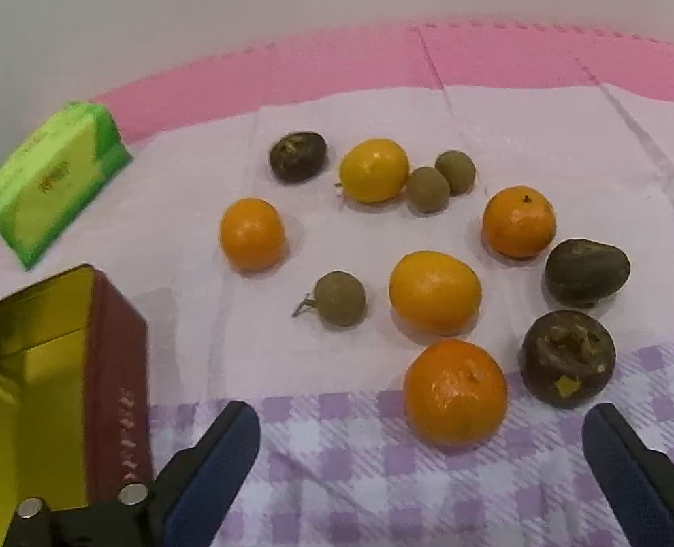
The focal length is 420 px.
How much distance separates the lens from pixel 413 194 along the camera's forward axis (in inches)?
8.99

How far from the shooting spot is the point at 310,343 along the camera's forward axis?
7.78 inches

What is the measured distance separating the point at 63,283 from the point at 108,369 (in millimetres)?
63

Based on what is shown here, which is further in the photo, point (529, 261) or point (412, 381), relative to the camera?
point (529, 261)

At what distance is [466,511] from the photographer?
0.14 m

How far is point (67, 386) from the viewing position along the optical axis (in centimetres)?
20.7

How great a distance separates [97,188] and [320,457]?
292 millimetres

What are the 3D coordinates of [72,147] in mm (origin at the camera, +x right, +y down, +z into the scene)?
(-219, -100, 279)

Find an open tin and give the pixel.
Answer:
(9,392)

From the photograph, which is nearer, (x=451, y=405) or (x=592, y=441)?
(x=592, y=441)

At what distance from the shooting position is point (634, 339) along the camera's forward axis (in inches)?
6.48

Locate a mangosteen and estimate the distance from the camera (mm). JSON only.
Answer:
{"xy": [566, 366], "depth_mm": 146}

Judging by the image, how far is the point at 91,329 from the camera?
16.8 cm

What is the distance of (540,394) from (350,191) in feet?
0.49

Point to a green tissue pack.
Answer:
[54,174]

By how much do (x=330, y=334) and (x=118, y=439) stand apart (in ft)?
0.37

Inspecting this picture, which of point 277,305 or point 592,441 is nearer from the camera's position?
point 592,441

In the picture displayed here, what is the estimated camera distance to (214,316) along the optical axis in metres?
0.22

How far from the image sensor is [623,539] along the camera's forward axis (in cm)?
11.3

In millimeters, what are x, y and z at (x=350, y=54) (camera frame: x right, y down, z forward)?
(5, -218, 379)
